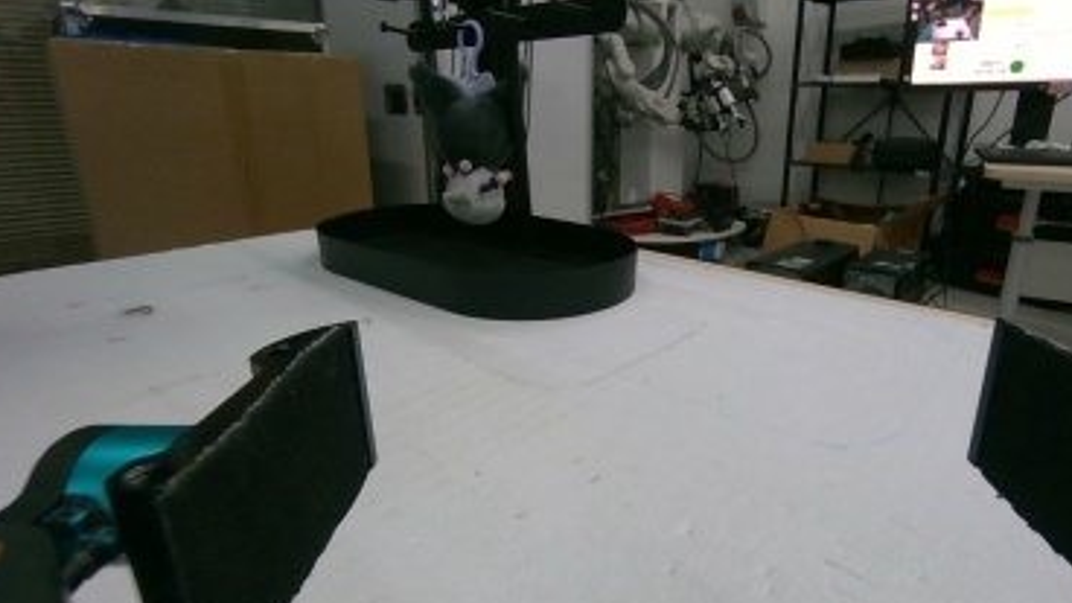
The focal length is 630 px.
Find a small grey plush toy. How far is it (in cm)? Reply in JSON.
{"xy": [464, 109], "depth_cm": 48.7}
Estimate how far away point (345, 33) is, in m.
2.315
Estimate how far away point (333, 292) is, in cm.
45.2
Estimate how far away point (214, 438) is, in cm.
6.0
